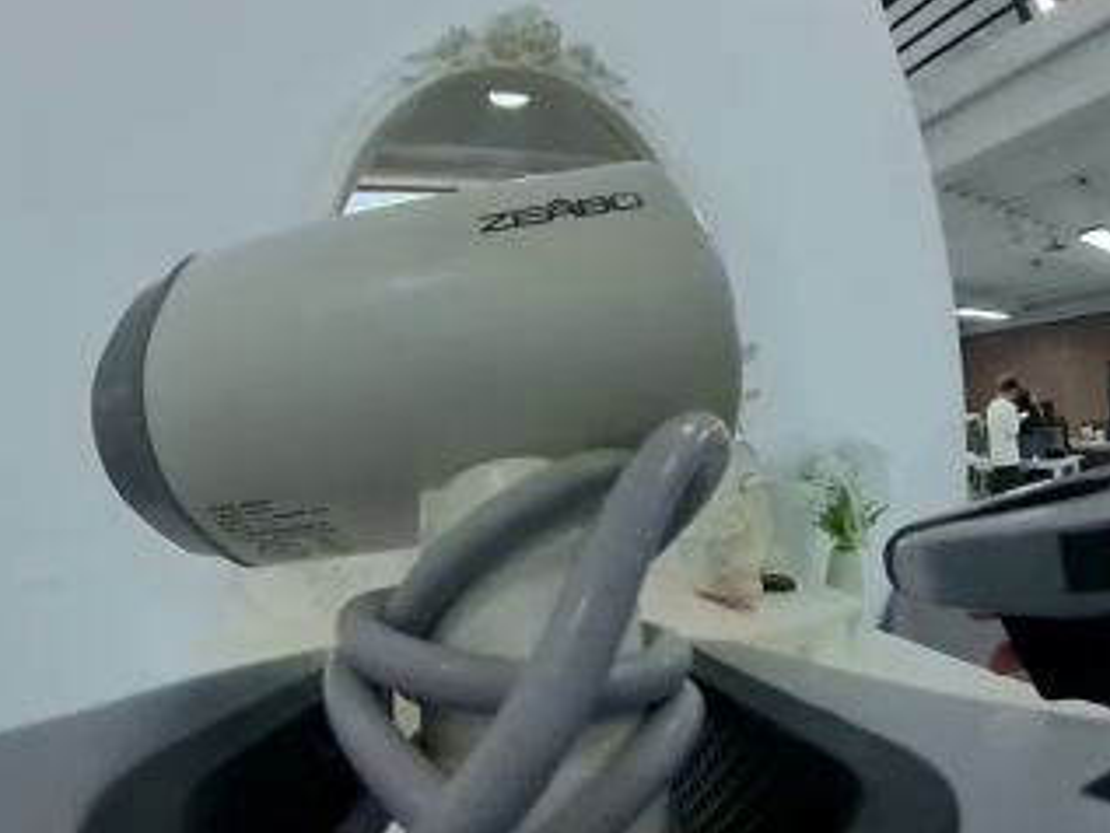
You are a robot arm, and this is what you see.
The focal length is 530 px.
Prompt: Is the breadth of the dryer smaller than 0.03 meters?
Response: No.

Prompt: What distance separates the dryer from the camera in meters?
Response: Approximately 0.095 meters.

